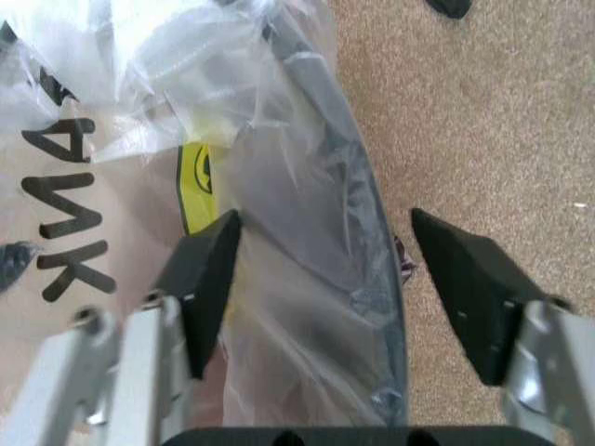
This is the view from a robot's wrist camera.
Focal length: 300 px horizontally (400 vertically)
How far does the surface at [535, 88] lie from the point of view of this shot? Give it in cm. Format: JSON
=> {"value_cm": 29.7}
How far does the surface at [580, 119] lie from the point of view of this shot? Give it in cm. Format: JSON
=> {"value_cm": 28.4}
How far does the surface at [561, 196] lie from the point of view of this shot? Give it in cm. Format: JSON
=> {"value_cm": 28.3}
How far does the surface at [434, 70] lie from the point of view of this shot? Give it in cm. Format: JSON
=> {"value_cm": 32.7}
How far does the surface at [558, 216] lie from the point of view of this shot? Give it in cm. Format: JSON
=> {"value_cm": 28.2}
